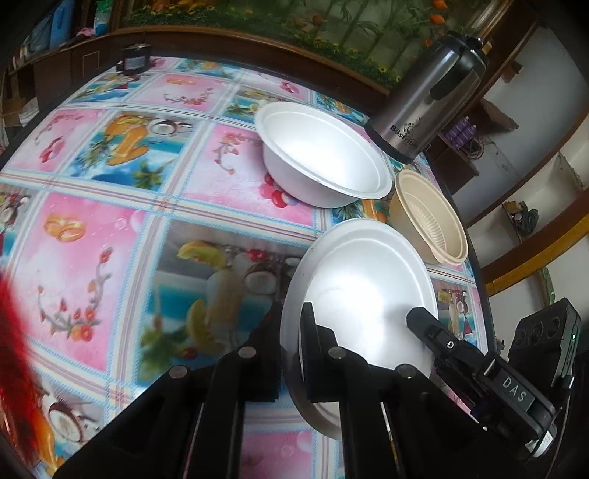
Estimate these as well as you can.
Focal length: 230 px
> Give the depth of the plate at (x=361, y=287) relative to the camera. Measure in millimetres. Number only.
161
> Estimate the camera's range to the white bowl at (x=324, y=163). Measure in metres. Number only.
0.253
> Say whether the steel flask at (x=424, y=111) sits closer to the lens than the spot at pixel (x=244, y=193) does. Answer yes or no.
No
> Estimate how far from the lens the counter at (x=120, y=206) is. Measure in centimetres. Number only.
14.2
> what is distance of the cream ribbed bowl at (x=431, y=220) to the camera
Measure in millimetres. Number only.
298
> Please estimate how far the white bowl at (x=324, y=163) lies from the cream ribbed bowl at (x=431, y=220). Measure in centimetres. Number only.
18.9
